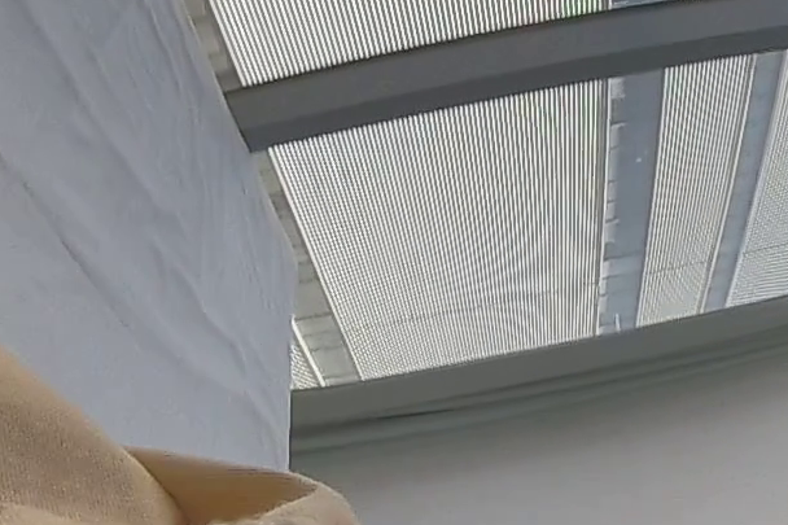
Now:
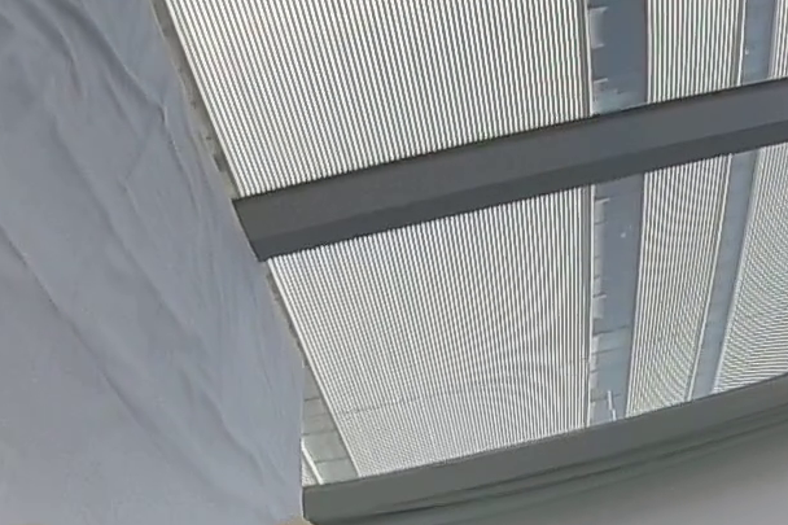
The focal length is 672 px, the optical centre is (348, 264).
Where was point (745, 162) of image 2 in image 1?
[767, 84]
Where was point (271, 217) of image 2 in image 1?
[269, 106]
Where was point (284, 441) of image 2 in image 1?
[271, 332]
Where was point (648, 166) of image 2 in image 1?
[666, 63]
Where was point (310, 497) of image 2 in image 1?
[300, 398]
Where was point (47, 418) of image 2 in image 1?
out of view
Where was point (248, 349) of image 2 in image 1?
[234, 237]
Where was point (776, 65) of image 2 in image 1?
out of view
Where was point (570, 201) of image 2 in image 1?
[577, 98]
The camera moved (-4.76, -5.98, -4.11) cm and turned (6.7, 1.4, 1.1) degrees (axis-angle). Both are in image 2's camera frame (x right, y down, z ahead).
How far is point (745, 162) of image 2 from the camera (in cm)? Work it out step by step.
Match in image 1: (767, 84)
Lens distortion: too large to triangulate
Estimated depth ~ 147.8 cm
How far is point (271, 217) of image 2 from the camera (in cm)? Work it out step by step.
Match in image 1: (269, 106)
Lens distortion: small
Corrected for the turn = (269, 106) rotated by (-6.7, -1.4, -1.1) degrees = (252, 188)
Disparity in y = 188 - 217 = -29 px
Pixels from centre = 188 - 264 = -76 px
Depth = (focal length * move down - pixels from centre * move ahead) / disparity = (672 * (-5.98) - (-76) * (-4.11)) / (-29) = (-4018.56 - 312.36) / (-29) = -4330.92 / (-29) = 149.3 cm
